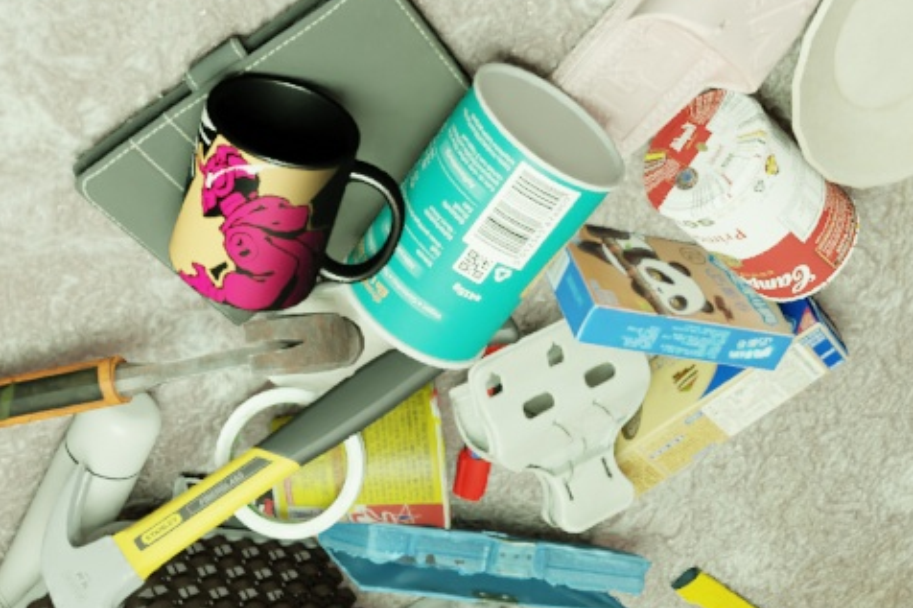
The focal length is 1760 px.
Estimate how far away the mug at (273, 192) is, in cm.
94.8
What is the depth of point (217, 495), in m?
1.169
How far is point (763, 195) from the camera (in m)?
1.042
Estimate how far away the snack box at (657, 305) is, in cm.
112.4
